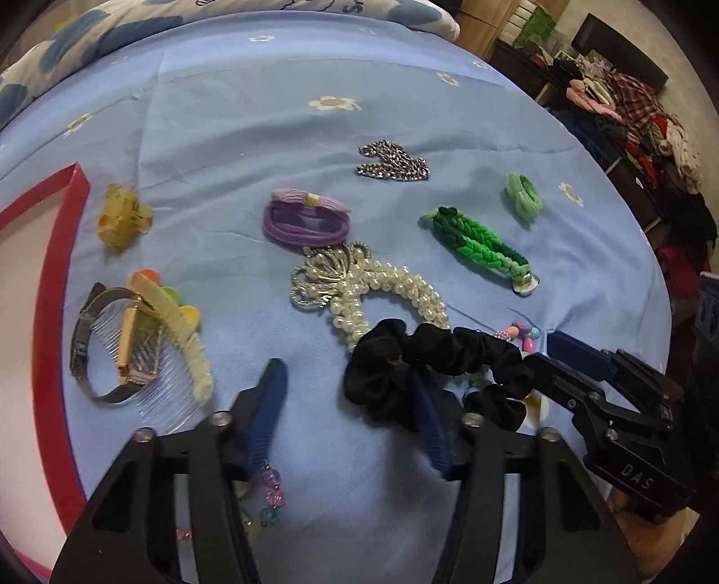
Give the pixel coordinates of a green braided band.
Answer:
[481, 245]

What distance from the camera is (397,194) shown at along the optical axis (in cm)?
18.8

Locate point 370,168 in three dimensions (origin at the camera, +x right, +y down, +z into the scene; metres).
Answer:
(0.018, -0.097, 0.197)

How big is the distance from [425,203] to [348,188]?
0.188 ft

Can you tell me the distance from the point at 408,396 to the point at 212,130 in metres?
0.239

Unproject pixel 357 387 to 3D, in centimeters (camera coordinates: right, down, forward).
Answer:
(0.4, 3.7, 10.7)

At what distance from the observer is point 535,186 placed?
251mm

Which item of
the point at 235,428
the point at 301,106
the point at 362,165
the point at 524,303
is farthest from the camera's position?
the point at 301,106

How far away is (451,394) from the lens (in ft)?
0.291

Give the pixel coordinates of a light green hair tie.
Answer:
(523, 195)

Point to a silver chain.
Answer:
(391,163)

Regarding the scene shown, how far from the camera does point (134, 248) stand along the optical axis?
13.1 centimetres

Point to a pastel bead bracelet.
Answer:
(272, 489)

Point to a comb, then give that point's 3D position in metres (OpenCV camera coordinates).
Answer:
(170, 391), at (-0.081, 0.044, 0.104)

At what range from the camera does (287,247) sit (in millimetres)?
151

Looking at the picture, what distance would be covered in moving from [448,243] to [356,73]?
0.287 metres

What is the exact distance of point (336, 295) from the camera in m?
0.139

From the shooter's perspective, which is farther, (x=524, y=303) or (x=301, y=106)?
(x=301, y=106)

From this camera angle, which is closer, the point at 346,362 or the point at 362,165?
the point at 346,362

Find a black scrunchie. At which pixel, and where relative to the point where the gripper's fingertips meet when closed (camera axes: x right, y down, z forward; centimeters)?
(441,359), offset (3.8, -0.9, -2.6)

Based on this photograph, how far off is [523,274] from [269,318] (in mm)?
162

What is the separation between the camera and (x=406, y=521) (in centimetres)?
9.5

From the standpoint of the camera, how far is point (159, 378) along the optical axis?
10.6 centimetres
